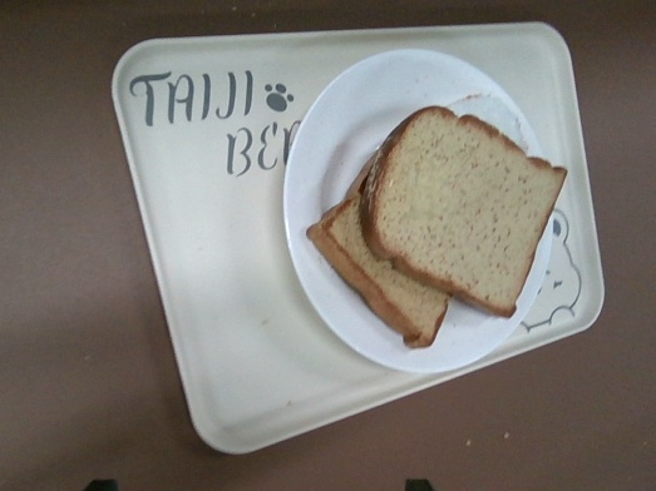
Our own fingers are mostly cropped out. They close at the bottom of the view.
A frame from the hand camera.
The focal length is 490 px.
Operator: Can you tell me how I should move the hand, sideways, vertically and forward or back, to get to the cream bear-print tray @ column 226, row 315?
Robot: To bring the fingertips to the cream bear-print tray, the gripper must move 3.5 centimetres left, 4.2 centimetres up and 16.4 centimetres forward.
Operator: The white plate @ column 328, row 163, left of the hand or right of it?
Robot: Compared with the jaws, the white plate is off to the right.
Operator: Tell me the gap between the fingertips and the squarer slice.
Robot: The squarer slice sits 19.2 centimetres from the gripper's fingertips.
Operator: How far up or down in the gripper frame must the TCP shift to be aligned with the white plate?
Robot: According to the wrist camera, the white plate sits relative to the claw's center line at 14.4 centimetres up.
